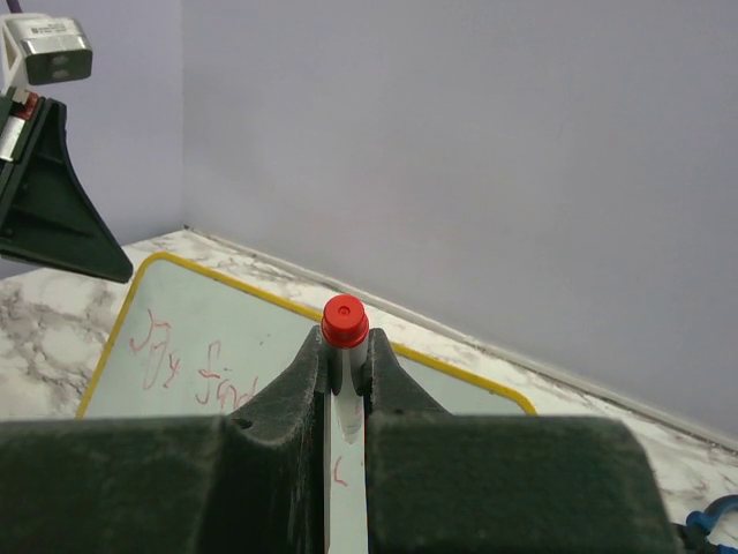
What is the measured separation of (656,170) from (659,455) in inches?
13.49

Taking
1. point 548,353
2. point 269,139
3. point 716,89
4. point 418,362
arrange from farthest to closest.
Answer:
point 269,139
point 548,353
point 716,89
point 418,362

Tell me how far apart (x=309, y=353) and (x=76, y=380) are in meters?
0.473

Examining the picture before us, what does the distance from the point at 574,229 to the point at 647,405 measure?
267mm

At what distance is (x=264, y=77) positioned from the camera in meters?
0.747

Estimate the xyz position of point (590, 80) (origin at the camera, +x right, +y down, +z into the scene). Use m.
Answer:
(0.268, -0.246, 0.549)

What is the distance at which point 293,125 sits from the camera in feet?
2.465

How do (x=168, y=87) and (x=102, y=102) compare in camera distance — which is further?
(x=168, y=87)

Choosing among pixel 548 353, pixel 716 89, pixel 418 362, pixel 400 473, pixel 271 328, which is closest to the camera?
pixel 400 473

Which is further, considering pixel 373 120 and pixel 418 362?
pixel 373 120

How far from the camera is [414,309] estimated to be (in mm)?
751

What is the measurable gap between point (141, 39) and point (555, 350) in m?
0.816

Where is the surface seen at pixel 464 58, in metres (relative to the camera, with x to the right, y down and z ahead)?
(0.123, -0.300, 0.606)

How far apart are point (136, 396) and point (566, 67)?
58.7 cm

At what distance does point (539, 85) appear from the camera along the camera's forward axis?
1.892 ft

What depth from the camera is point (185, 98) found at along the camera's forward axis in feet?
2.735

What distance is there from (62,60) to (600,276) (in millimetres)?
620

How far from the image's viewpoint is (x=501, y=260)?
0.664 meters

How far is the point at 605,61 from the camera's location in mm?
537

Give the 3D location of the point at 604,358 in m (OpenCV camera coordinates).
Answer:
(0.330, 0.111, 0.638)

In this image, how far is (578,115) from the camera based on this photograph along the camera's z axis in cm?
56.7

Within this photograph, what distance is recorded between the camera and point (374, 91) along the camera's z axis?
674 mm

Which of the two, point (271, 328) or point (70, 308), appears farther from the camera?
point (70, 308)
